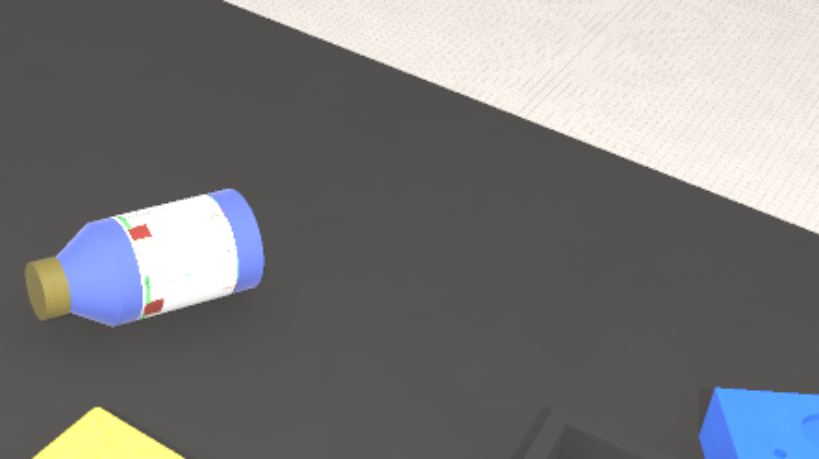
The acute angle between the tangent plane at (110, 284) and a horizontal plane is 66 degrees.
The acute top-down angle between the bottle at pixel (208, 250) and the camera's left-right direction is 32 degrees.
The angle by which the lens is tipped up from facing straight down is 53 degrees.
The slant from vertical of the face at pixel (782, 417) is 90 degrees.
